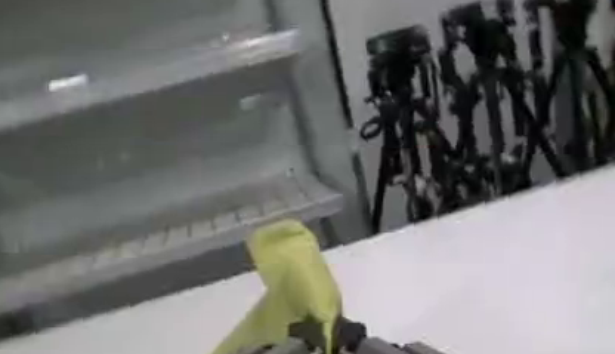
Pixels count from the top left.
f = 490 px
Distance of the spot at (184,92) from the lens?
approx. 137 cm
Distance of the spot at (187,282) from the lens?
approx. 142 cm
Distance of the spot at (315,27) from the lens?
approx. 103 cm
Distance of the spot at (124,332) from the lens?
approx. 54 cm
